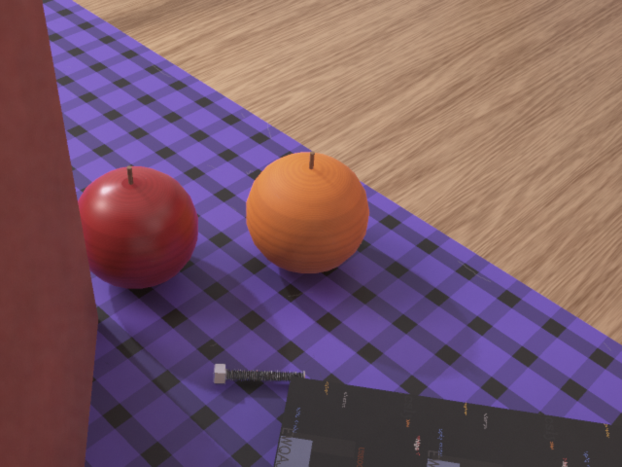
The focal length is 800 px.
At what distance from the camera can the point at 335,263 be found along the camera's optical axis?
1.408 feet

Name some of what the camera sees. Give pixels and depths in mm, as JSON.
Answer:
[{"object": "bolt", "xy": [251, 375], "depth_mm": 389}]

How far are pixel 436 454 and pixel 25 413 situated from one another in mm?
184

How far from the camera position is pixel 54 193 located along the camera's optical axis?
308 millimetres

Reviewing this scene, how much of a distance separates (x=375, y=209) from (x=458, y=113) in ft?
5.067

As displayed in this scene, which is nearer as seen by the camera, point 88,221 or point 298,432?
point 298,432

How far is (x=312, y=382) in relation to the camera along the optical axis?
378 mm

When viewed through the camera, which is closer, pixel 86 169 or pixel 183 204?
pixel 183 204

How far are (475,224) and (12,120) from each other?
149.8cm

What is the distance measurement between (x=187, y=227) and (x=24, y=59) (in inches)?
6.32

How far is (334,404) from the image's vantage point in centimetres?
37.0

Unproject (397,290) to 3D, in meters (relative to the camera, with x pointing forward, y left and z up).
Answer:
(0.446, -0.049, -0.032)

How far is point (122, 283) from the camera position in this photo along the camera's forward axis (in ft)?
1.347

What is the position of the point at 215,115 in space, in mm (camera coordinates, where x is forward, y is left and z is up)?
(560, 67, 83)

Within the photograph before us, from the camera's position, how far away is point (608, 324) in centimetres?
149.0

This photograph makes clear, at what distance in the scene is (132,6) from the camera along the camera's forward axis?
227.8 cm

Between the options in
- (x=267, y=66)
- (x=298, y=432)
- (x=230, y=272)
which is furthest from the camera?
(x=267, y=66)

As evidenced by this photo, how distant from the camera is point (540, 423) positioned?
1.211 feet
